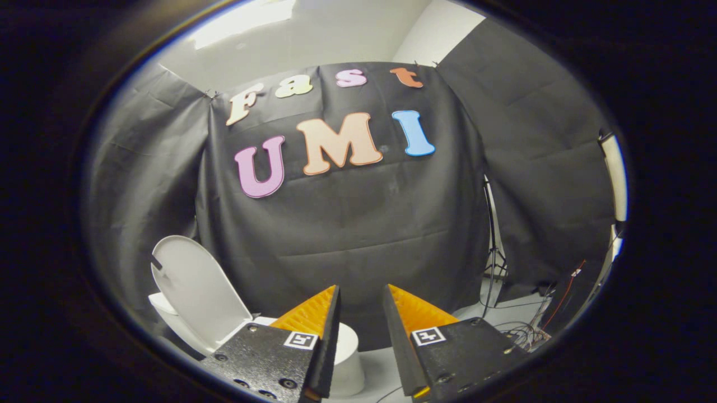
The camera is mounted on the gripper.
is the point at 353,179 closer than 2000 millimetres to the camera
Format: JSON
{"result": true}
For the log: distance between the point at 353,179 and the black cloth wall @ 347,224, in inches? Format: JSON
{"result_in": 8.1}
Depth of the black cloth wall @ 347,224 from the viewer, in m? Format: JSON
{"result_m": 0.689}
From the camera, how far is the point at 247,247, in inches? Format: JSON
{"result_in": 25.6}
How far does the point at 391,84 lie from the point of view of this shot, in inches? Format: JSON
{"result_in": 32.4}
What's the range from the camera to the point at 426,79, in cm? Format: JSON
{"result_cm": 86.6}
